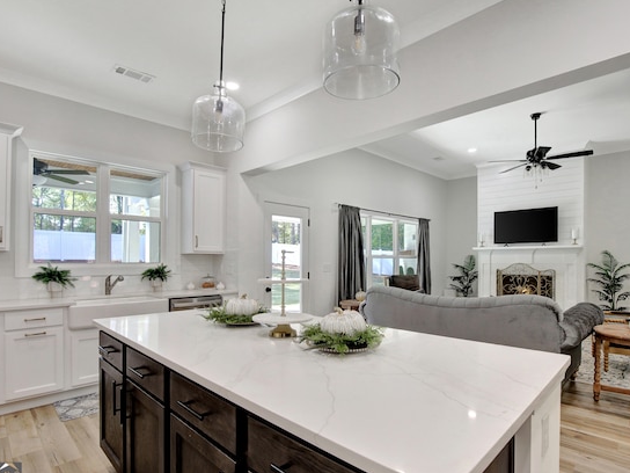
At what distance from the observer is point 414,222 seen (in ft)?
25.4

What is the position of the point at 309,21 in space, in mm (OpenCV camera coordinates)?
(-38, -1644, 2868)

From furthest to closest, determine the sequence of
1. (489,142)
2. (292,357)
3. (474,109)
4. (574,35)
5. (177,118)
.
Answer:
(489,142) → (177,118) → (474,109) → (574,35) → (292,357)

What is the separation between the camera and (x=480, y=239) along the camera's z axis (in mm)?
7635

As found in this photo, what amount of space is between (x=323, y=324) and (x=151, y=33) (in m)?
2.81

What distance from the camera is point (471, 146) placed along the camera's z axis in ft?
21.1

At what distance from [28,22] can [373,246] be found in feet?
17.8

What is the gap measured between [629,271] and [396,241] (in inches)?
153

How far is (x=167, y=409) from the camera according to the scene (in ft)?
5.04

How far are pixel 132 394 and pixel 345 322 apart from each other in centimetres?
117

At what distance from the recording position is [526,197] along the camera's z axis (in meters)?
7.09

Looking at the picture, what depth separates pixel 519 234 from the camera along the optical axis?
7021 mm

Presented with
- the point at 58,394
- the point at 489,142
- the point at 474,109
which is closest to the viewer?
the point at 474,109

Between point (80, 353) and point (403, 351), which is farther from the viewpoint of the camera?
point (80, 353)

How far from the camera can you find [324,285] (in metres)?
5.78

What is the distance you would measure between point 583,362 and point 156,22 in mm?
5941

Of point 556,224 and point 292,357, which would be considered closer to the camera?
point 292,357

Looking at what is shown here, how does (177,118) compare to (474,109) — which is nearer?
(474,109)

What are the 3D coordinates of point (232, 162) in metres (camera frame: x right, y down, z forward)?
(-1.07, -0.95, 4.86)

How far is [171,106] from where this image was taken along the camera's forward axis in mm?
4418

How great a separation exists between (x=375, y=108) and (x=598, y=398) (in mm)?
3332

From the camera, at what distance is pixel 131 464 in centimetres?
189

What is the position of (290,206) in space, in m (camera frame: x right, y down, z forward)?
(-0.36, -0.42, 5.38)
